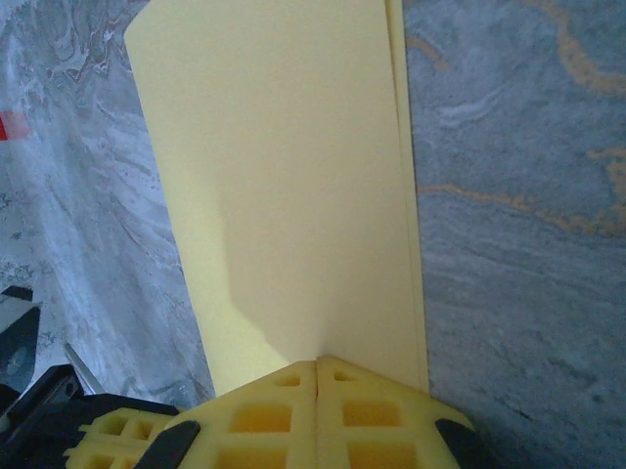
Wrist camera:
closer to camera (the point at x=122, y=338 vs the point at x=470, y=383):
point at x=470, y=383
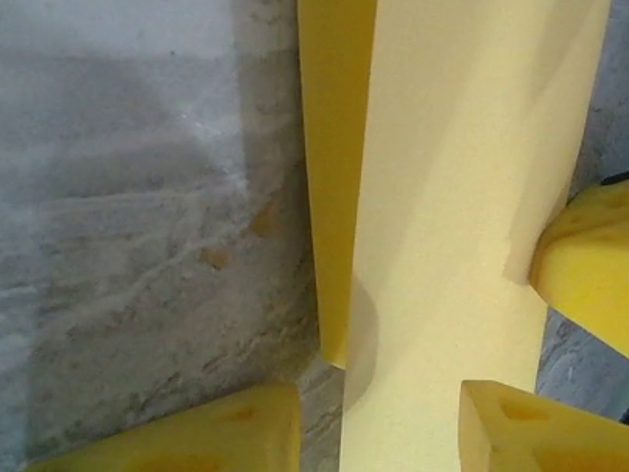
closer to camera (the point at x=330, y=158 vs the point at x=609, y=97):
point at x=330, y=158
